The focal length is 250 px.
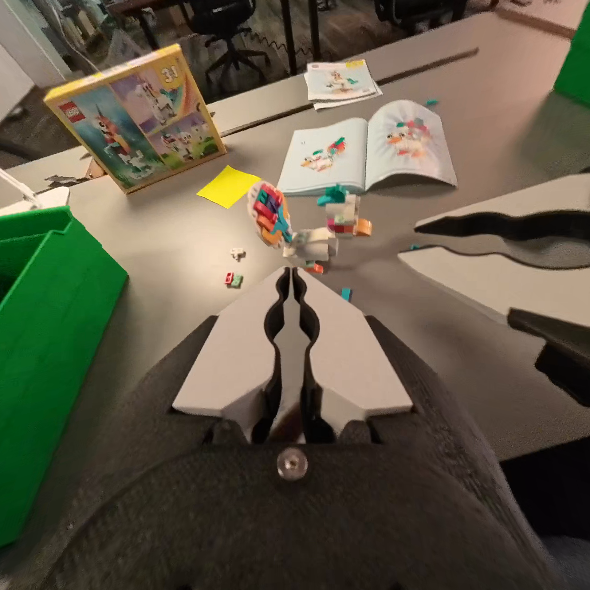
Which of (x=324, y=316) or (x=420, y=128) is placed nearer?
(x=324, y=316)

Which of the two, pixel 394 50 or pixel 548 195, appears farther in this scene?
pixel 394 50

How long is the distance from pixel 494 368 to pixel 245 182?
0.392 m

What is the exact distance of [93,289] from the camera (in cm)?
27.7

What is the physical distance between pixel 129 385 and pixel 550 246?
13.34 inches

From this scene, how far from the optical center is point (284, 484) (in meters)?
0.047

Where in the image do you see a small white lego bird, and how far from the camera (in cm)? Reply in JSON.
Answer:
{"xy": [319, 242], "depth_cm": 24.7}

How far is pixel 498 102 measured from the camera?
385mm

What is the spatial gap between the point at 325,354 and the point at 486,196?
33.6 cm

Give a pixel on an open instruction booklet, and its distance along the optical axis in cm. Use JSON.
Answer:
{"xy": [367, 153], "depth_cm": 37.3}

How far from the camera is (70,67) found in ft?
12.598

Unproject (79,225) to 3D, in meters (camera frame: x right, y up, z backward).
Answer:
(-0.229, 0.074, -0.263)

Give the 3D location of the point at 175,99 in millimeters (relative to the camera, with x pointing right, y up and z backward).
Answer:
(-177, 290, -366)

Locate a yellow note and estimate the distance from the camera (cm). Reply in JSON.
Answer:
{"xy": [228, 186], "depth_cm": 39.7}

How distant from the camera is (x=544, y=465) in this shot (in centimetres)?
18.9

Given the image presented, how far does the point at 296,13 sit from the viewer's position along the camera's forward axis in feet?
10.852

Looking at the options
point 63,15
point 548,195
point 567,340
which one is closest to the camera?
point 567,340

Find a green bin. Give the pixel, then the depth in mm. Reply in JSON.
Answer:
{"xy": [48, 303], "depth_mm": 226}

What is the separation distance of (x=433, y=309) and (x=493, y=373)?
0.068m

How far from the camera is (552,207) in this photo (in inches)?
4.00

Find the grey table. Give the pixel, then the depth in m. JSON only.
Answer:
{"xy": [159, 239], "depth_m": 0.360}

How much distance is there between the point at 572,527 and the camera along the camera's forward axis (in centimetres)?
18.6
